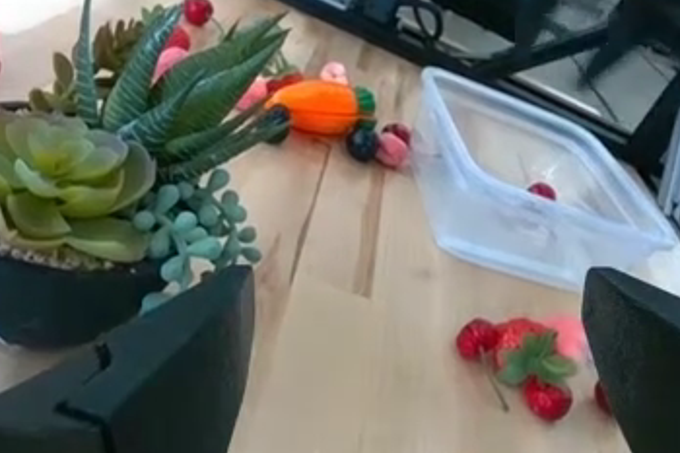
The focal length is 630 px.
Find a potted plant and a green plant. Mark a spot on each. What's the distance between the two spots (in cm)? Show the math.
Potted plant: at (72, 207), depth ~ 17.9 cm
Green plant: at (45, 177), depth ~ 17.6 cm
Offset across the image ~ 1.0 cm
Depth offset = 17.9 - 17.6 = 0.3 cm
Total distance = sqrt(offset across the image**2 + depth offset**2) = sqrt(1.0**2 + 0.3**2) = 1.0 cm
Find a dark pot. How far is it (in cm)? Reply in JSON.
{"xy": [41, 306], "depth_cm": 18.7}
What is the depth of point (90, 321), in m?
0.20
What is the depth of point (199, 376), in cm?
7.9
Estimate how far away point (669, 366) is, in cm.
8.2
